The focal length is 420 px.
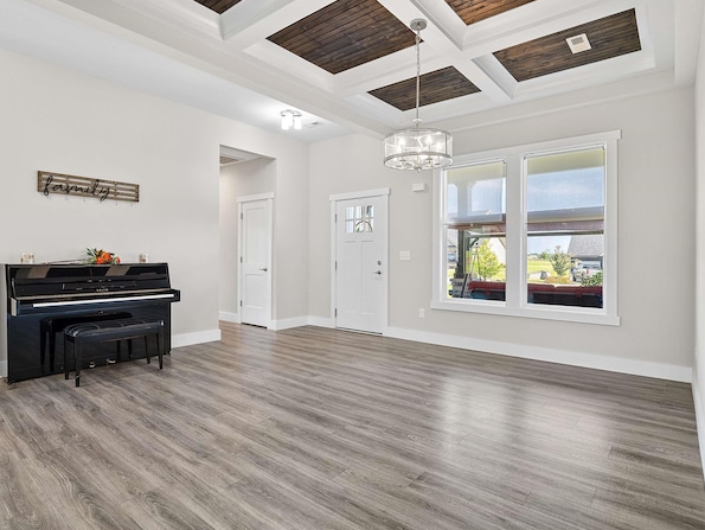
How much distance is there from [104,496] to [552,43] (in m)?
4.52

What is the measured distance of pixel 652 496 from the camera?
2052 mm

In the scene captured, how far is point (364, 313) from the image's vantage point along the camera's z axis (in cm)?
638

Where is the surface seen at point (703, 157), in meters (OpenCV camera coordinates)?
(2.38, -0.73, 2.82)

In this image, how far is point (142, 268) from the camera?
15.4 feet

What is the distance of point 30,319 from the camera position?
12.9 ft

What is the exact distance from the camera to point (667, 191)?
3.93m

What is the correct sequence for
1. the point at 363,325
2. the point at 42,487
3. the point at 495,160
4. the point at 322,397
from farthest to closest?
the point at 363,325, the point at 495,160, the point at 322,397, the point at 42,487

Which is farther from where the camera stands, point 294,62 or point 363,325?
point 363,325

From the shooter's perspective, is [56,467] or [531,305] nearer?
[56,467]

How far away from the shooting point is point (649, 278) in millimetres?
4042

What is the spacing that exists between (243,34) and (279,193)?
341cm

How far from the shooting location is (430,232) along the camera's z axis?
5584 mm

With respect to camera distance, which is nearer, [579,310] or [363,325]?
[579,310]

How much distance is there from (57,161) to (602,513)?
5229 mm

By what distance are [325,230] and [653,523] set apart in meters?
5.58

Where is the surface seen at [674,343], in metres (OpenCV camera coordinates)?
(3.04, 0.74, 3.94)

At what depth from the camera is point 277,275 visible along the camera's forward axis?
6.63 metres

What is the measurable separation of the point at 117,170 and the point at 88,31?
154 centimetres

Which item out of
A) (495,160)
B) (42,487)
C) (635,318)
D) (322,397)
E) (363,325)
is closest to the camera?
(42,487)

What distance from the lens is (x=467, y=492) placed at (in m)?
2.10

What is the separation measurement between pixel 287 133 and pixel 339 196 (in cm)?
125

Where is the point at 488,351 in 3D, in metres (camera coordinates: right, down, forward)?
(1.63, 1.04, 5.04)
